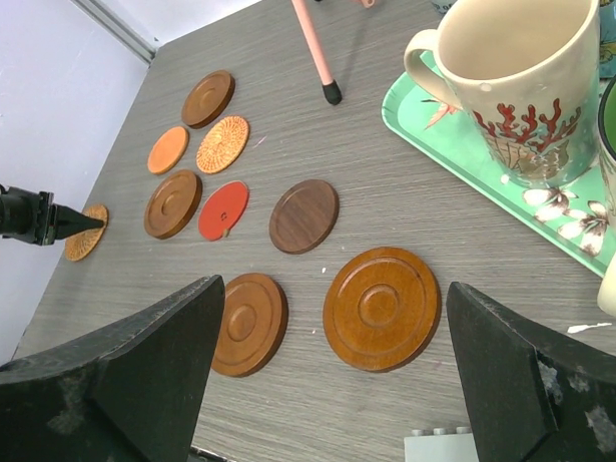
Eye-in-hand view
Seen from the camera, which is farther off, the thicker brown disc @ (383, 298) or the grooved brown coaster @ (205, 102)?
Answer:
grooved brown coaster
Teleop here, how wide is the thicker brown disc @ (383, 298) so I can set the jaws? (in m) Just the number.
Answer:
0.109
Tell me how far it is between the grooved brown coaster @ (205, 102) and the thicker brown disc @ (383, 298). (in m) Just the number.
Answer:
0.486
